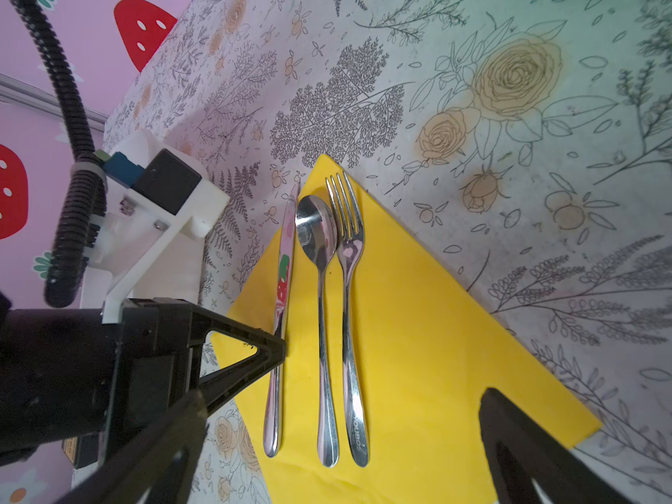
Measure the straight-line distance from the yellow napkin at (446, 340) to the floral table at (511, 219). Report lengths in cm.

The distance is about 6.5 cm.

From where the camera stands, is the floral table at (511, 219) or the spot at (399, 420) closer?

Looks like the floral table at (511, 219).

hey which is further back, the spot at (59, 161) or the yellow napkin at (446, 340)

The spot at (59, 161) sits farther back.

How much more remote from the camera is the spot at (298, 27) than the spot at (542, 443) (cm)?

Around 18.2 cm deeper.

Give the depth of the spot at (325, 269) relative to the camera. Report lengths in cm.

Roughly 19.9 cm from the viewpoint.

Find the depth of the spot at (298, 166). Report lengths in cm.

Roughly 23.2 cm from the viewpoint.

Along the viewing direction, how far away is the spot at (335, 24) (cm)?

Its depth is about 22.2 cm.

